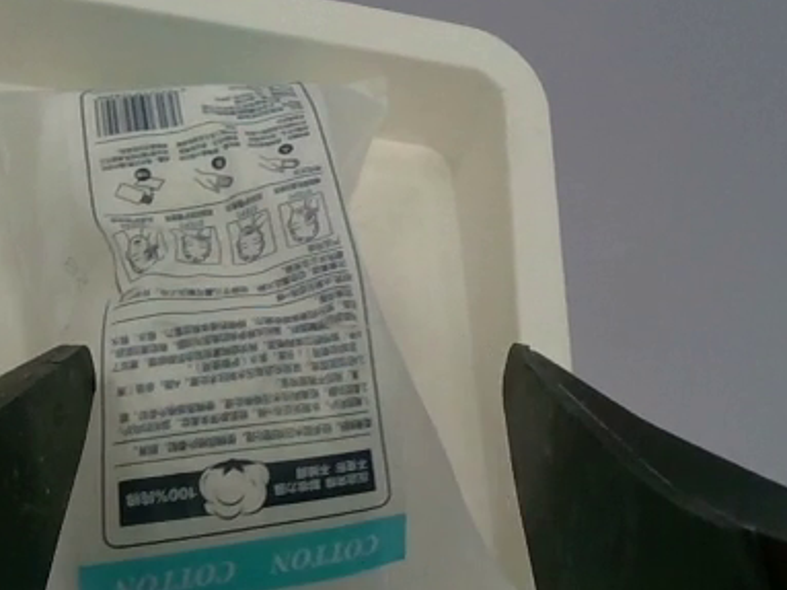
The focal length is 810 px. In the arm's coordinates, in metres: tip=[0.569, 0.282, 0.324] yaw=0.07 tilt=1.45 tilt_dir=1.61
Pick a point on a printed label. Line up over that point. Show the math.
Printed label: pixel (239, 399)
Going straight down, the gripper lands at: (293, 369)
Offset right in the image ≈ -0.009 m
Offset up in the image ≈ -0.006 m
Image right, in the arm's axes = (cos(yaw), sin(yaw)) = (cos(0.07), sin(0.07)) = (0.998, 0.070)
Image up, in the arm's axes = (-sin(yaw), cos(yaw)) = (-0.070, 0.998)
Move = offset right × image right + offset up × image up = -0.009 × (0.998, 0.070) + (-0.006) × (-0.070, 0.998) = (-0.009, -0.007) m
New position = tip + move = (0.569, 0.282) + (-0.009, -0.007) = (0.560, 0.275) m
Distance to move = √((-0.009)² + (-0.007)²) = 0.011 m
Already lined up (within 0.02 m)? 0.011 < 0.02, so yes
